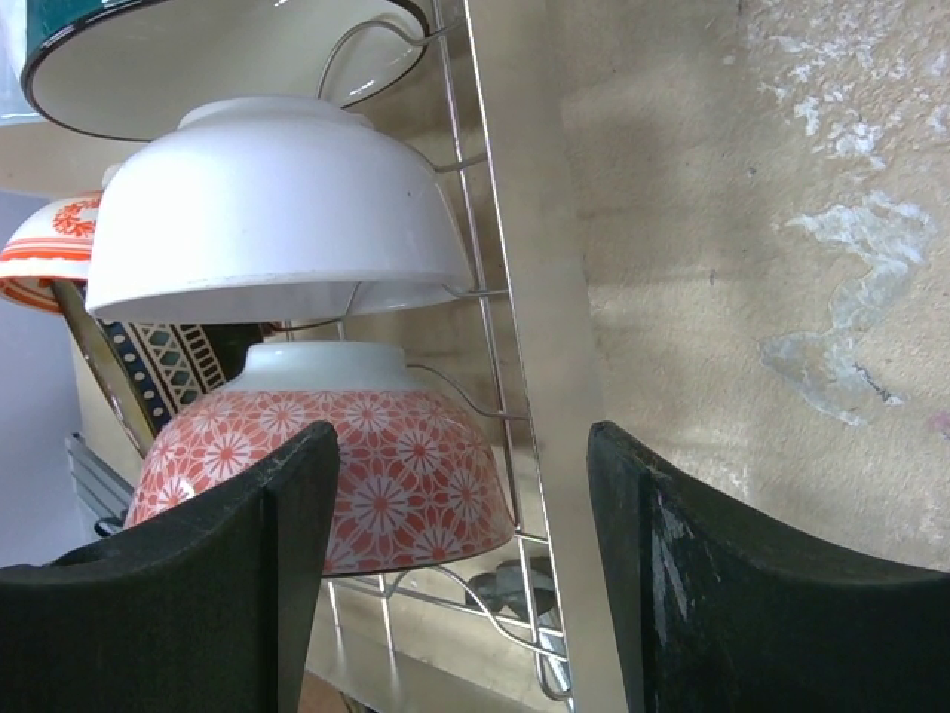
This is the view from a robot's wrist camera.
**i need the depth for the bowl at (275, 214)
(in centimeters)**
around 14.9 centimeters

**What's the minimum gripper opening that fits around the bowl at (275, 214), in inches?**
around 3.6 inches

